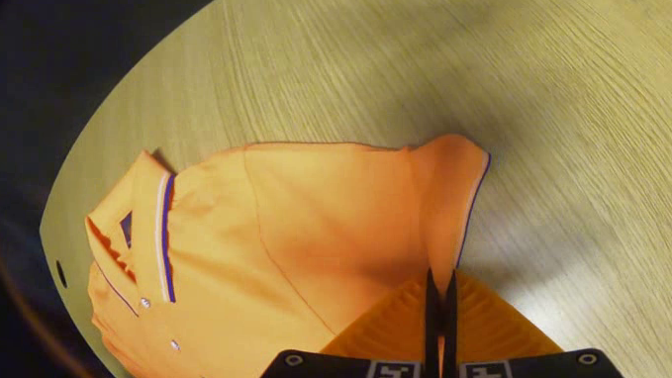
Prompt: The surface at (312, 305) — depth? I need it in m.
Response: ~0.173 m.

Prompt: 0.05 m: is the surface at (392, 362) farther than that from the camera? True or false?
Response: True.

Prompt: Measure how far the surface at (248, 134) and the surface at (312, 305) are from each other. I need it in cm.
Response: ~12.4 cm.

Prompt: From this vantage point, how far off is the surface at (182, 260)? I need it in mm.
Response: ~212 mm.

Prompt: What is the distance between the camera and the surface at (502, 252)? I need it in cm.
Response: ~13.7 cm.

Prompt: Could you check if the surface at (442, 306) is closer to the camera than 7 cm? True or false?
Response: False.

